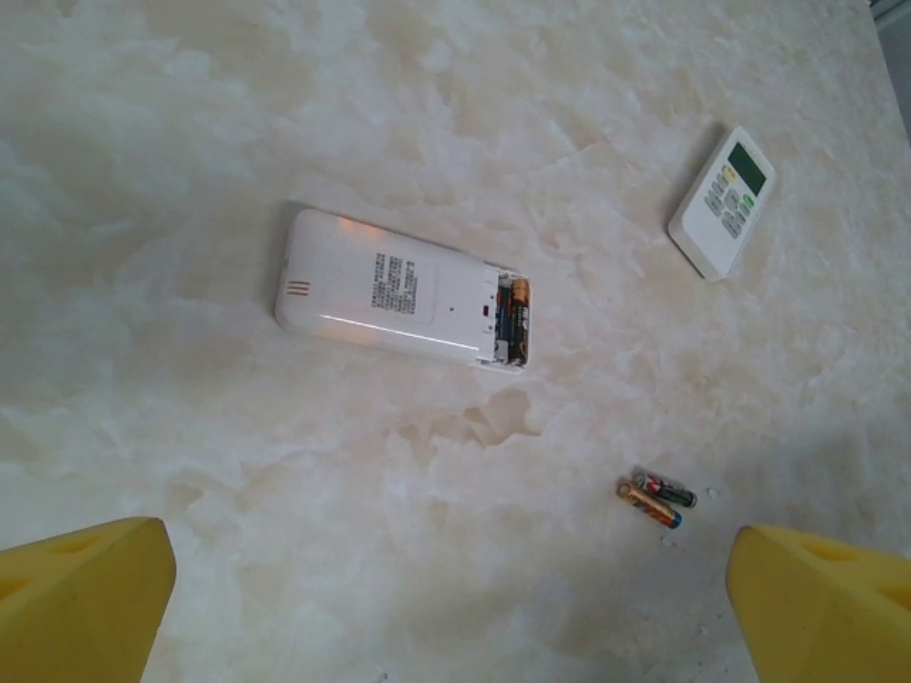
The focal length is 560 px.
Say the depth of the pale marbled table located at <215, 456>. -> ~21.8 cm.
I'm curious how wide the white rectangular plastic remote control located at <400, 292> is. -> ~5.4 cm.
How far do you reckon the pale marbled table located at <215, 456> is from the white rectangular plastic remote control located at <400, 292>? -> ~10.3 cm.
What's the range from the camera to the white rectangular plastic remote control located at <400, 292>? -> ~25.2 cm.
